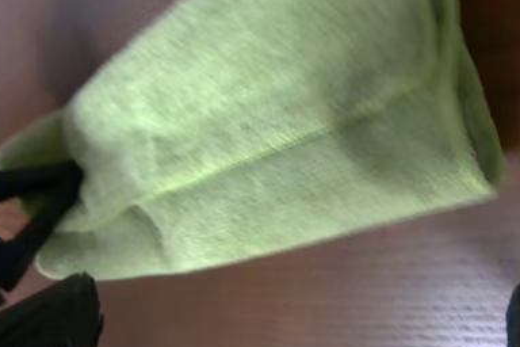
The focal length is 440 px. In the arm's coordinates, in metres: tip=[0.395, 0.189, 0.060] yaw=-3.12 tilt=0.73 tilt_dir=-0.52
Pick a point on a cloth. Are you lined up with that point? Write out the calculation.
Cloth: pixel (279, 126)
Going straight down, the gripper lands at: (424, 244)
Gap right in the image: about -0.043 m
Gap up in the image: about 0.040 m
Image right, in the arm's axes = (cos(yaw), sin(yaw)) = (cos(-3.12), sin(-3.12)) = (-1.000, -0.022)
Image up, in the arm's axes = (-sin(yaw), cos(yaw)) = (0.022, -1.000)
Move = gap right * image right + gap up * image up = -0.043 * (-1.000, -0.022) + 0.040 * (0.022, -1.000) = (0.044, -0.039) m
New position = tip + move = (0.395, 0.189) + (0.044, -0.039) = (0.439, 0.150) m
Distance to move = sqrt(0.044^2 + (-0.039)^2) = 0.059 m
Lined up (within 0.02 m)? 0.059 >= 0.02, so no
